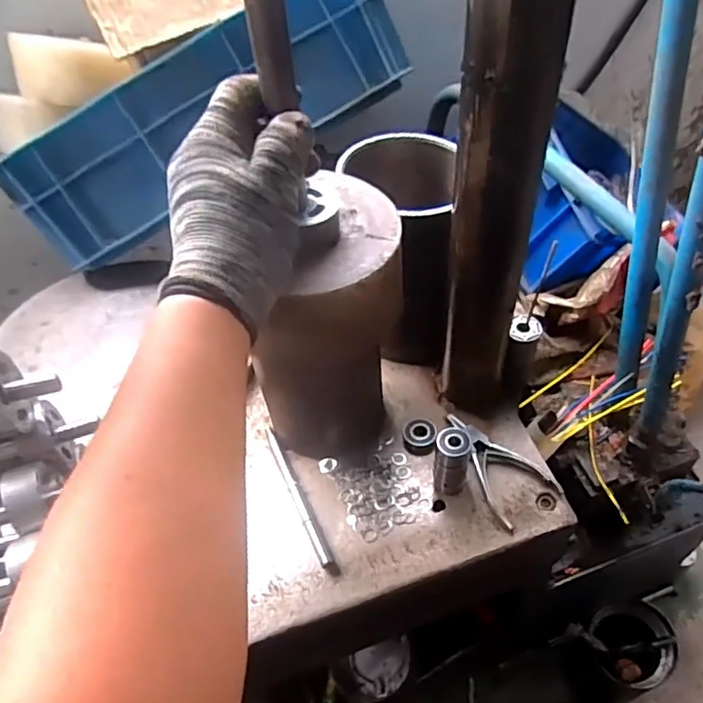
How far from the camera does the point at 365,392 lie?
525mm

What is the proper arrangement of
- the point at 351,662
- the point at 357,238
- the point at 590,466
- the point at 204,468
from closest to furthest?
the point at 204,468 < the point at 357,238 < the point at 590,466 < the point at 351,662

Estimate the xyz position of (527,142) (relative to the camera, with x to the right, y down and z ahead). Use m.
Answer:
(0.125, -0.139, 0.416)

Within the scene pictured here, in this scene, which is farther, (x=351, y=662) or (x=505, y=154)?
(x=351, y=662)

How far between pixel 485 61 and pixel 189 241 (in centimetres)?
20.7

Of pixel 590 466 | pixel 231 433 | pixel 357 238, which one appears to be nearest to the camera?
pixel 231 433

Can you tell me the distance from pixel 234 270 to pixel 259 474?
10.25 inches

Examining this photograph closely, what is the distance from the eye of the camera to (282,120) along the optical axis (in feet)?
1.250

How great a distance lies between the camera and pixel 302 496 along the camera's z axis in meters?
0.535

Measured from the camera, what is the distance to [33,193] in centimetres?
68.8

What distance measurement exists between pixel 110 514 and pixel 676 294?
1.583 feet

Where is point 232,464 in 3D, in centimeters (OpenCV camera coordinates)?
(-6.0, 6.3, 31.4)

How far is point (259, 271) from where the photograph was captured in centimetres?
35.5

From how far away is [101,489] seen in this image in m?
0.255

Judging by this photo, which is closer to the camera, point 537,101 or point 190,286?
point 190,286

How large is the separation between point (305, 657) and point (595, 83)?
111.3 centimetres

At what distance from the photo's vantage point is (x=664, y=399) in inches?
22.29

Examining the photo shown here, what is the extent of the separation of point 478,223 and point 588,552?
1.439 feet

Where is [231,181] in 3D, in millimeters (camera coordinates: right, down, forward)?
(-59, -86, 352)

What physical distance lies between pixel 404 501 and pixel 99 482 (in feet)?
1.063

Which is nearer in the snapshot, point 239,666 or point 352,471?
point 239,666

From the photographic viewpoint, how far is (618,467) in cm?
63.0

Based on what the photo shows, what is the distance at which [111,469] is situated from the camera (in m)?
0.262
